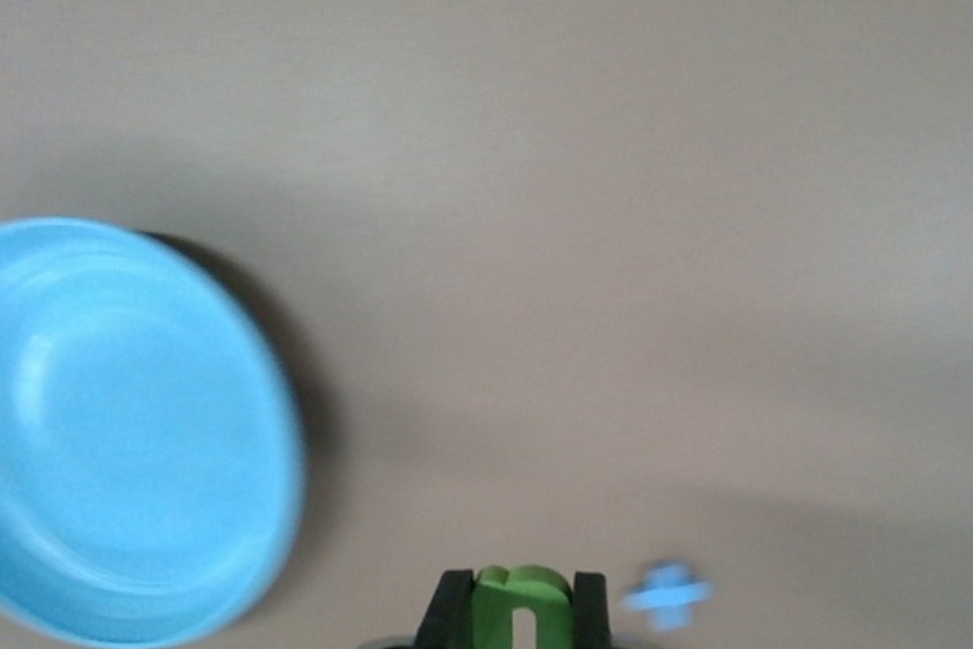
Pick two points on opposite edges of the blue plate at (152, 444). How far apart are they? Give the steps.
True size: about 18.6 cm
Edge pixels: (151, 239), (151, 648)
Apparent size = 648 - 239 = 409 px
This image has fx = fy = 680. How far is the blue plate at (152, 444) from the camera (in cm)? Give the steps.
Depth = focal length * true size / apparent size = 680 * 18.6 / 409 = 30.9 cm
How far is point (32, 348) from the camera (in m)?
0.32
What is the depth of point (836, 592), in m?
0.29
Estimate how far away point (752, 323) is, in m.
0.28
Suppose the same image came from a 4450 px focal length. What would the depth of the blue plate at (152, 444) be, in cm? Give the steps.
Depth = focal length * true size / apparent size = 4450 * 18.6 / 409 = 202.4 cm
